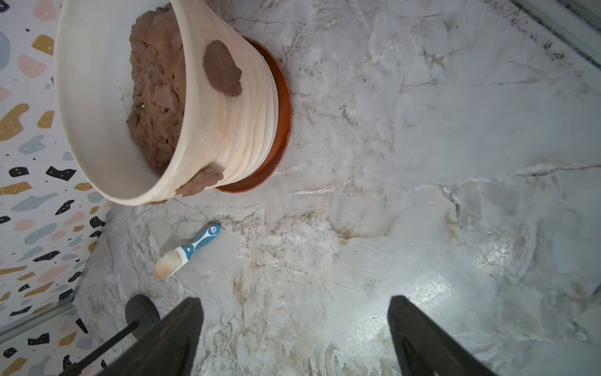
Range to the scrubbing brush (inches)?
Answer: About 16.1in.
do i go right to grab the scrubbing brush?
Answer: No.
